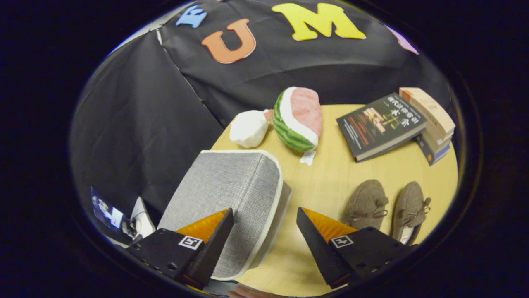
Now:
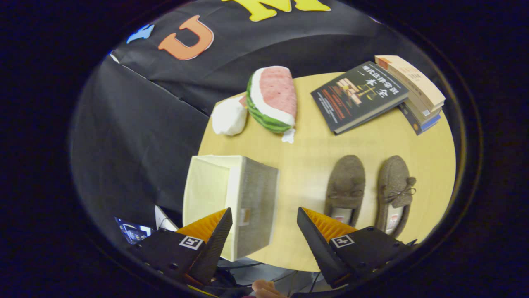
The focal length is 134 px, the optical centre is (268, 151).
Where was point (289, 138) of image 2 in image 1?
[308, 160]
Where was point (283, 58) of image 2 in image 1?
[313, 83]
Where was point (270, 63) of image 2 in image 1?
[301, 85]
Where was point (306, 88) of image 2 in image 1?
[331, 115]
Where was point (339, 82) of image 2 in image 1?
[365, 111]
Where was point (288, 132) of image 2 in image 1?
[308, 153]
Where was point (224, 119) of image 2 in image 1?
[244, 128]
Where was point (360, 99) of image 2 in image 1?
[384, 127]
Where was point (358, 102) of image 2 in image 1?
[383, 130]
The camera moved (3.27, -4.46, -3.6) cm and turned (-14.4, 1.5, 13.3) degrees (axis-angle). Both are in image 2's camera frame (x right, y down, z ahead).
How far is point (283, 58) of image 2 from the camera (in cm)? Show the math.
Same point in image 1: (313, 83)
Lens distortion: too large to triangulate
Depth ≈ 45.5 cm
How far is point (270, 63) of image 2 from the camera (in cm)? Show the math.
Same point in image 1: (301, 85)
Lens distortion: too large to triangulate
Depth ≈ 49.6 cm
